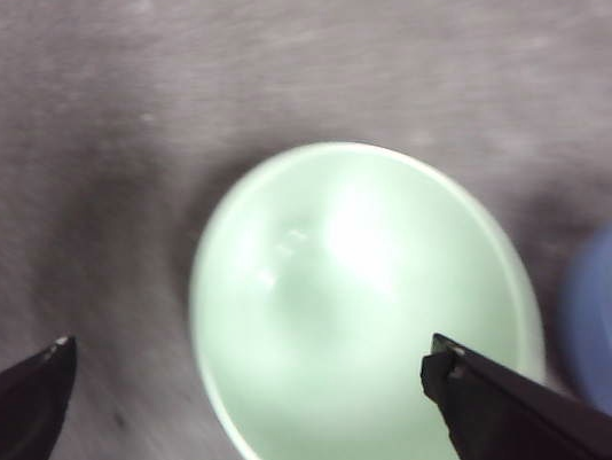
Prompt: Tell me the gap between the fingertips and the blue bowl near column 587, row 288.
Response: Close to 0.194 metres.

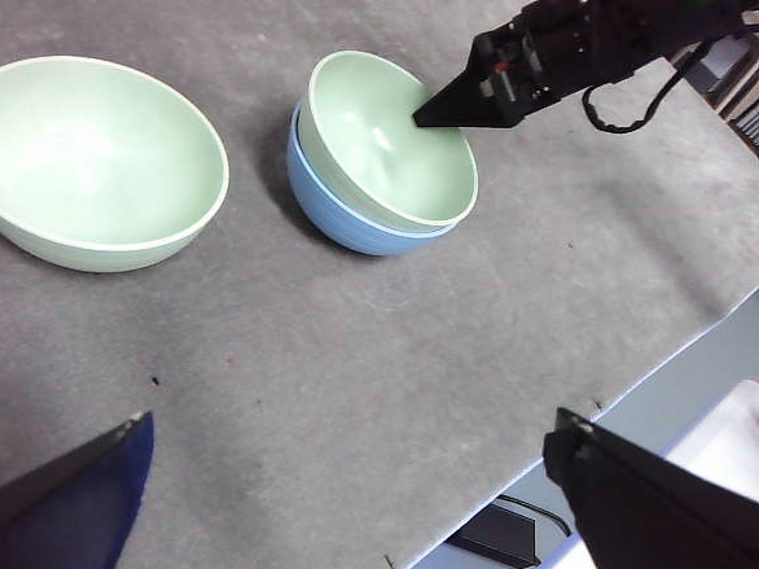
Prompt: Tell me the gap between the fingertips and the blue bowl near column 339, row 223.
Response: Close to 0.262 metres.

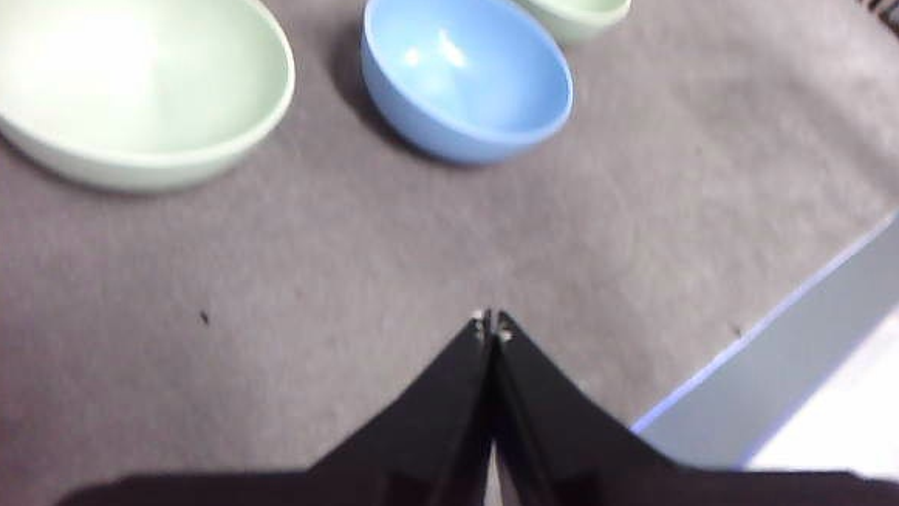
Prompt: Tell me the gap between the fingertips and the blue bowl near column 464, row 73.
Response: Close to 0.366 metres.

